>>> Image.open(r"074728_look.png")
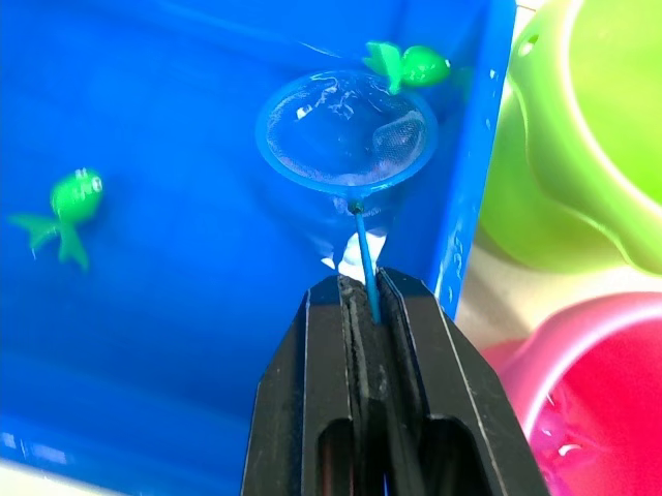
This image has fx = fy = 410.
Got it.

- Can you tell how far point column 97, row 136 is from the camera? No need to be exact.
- 19 cm
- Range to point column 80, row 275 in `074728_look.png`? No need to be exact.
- 17 cm
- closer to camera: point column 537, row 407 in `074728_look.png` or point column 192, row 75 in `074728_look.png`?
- point column 537, row 407 in `074728_look.png`
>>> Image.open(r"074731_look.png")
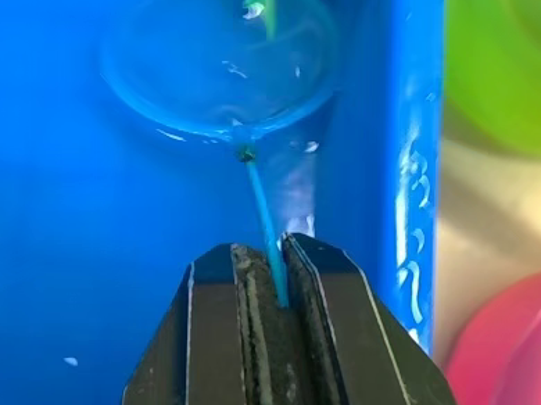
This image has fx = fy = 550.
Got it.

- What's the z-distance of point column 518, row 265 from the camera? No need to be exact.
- 19 cm
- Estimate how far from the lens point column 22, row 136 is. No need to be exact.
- 16 cm
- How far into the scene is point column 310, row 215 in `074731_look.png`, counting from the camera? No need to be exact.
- 16 cm
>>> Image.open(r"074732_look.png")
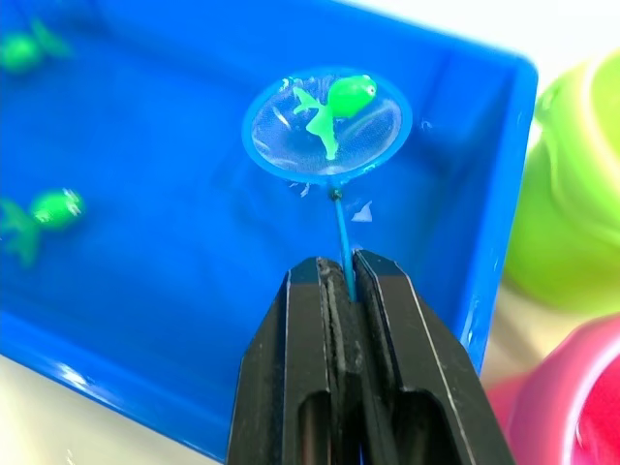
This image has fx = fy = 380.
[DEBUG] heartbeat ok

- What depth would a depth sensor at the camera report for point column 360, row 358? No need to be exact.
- 6 cm
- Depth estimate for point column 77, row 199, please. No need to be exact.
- 19 cm
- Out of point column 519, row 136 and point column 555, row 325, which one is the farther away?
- point column 555, row 325
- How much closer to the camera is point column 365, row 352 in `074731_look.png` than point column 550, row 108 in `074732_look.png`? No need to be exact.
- 9 cm
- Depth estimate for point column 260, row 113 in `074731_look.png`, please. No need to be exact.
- 16 cm
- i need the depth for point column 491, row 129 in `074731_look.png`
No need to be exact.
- 18 cm
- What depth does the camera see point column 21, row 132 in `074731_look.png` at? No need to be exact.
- 16 cm
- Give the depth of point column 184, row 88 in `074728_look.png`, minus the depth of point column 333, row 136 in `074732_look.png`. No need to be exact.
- 3 cm
